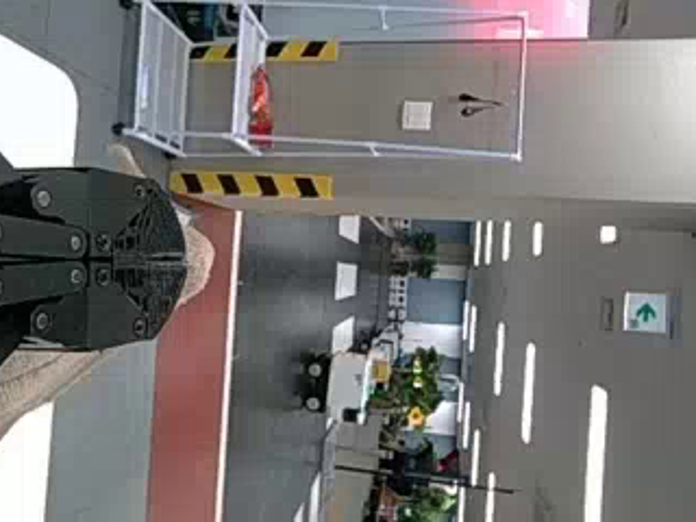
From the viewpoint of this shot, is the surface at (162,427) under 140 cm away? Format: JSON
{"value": false}
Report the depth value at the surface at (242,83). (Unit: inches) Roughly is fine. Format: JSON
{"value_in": 74}
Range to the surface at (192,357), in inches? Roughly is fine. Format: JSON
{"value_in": 103}
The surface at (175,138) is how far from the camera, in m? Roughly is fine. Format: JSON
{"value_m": 2.13}
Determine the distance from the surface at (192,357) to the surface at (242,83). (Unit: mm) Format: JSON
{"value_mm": 1520}
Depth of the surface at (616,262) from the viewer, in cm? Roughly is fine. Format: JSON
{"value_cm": 362}
